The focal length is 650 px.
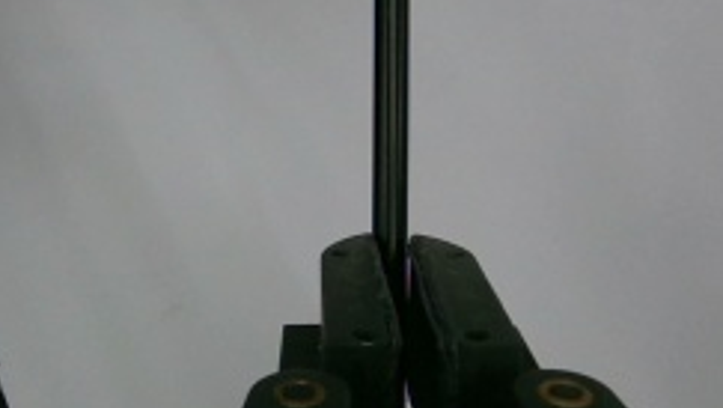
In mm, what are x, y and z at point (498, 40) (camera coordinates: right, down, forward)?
(53, -63, 259)

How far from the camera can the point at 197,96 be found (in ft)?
0.865

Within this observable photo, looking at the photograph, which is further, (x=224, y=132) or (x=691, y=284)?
(x=224, y=132)

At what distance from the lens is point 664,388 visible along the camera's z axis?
8.31 inches

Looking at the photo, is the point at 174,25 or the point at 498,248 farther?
the point at 174,25

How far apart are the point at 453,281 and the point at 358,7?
201mm

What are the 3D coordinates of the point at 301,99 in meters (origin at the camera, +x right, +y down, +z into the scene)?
(-0.024, -0.041, 0.259)

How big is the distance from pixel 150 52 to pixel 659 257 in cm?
21.4

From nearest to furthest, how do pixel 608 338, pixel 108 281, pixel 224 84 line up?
pixel 608 338 < pixel 108 281 < pixel 224 84

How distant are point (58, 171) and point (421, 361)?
21.8 centimetres

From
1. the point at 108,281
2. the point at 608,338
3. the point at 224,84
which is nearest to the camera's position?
the point at 608,338

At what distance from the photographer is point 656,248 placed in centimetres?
22.7

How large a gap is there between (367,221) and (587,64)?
0.103m

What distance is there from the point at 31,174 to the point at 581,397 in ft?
0.816

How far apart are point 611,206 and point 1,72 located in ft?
0.836

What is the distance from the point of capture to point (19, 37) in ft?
0.922

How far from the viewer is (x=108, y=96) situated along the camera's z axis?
267mm

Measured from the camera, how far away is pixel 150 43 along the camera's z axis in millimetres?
274

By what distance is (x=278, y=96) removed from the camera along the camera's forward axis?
0.260 metres

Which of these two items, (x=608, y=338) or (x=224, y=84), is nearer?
(x=608, y=338)

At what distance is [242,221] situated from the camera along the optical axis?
24.4cm

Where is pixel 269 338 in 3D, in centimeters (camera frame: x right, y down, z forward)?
(-3.3, 4.8, 22.8)

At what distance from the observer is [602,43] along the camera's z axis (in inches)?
10.01
